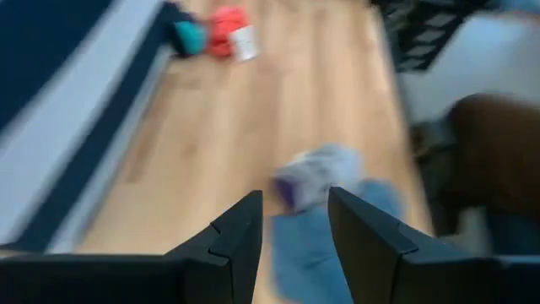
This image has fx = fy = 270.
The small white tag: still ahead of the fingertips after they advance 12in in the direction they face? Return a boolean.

true

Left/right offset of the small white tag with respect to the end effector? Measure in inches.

left 2.4

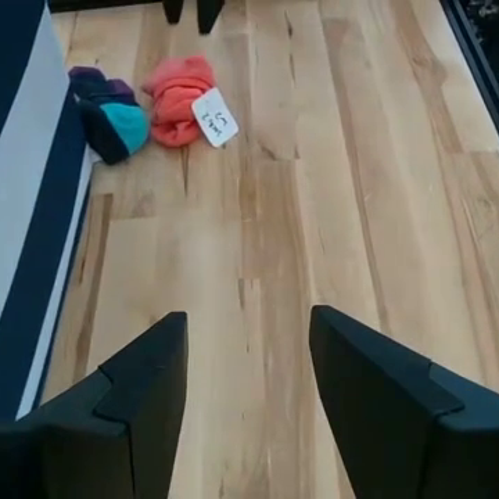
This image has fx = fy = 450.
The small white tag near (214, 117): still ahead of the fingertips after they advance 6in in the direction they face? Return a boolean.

true

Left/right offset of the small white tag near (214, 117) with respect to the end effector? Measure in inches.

left 0.3

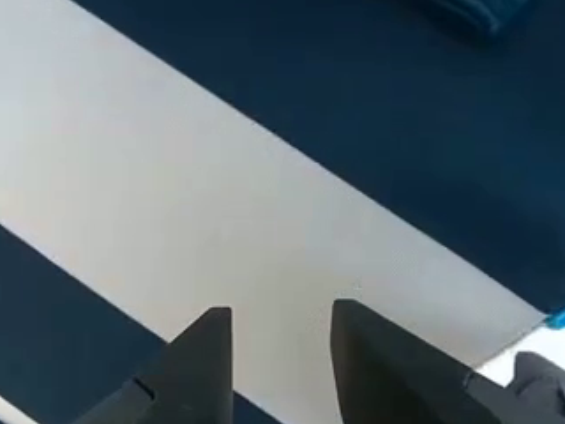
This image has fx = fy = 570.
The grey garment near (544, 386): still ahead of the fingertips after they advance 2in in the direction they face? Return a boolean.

true

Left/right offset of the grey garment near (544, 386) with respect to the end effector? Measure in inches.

right 4.8

